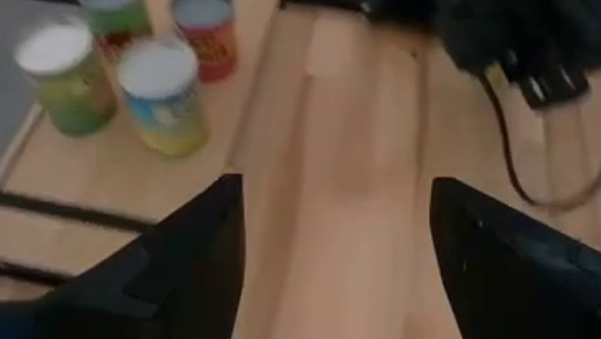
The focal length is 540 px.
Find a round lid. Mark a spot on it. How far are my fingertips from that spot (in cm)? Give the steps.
Where the fingertips would meet: pixel (350, 206), depth: about 11.0 cm
Round lid: pixel (159, 60), depth: about 45.5 cm
Ahead = object depth - fingertip depth = 45.5 - 11.0 = 34.5 cm
Right of the fingertips: about -13.0 cm
Down from the fingertips: about -6.3 cm
Distance = sqrt(ahead^2 + right^2 + down^2) = sqrt(34.5^2 + (-13.0)^2 + (-6.3)^2) = 37.4 cm
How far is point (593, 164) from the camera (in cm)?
57.6
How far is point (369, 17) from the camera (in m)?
0.693
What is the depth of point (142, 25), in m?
0.536
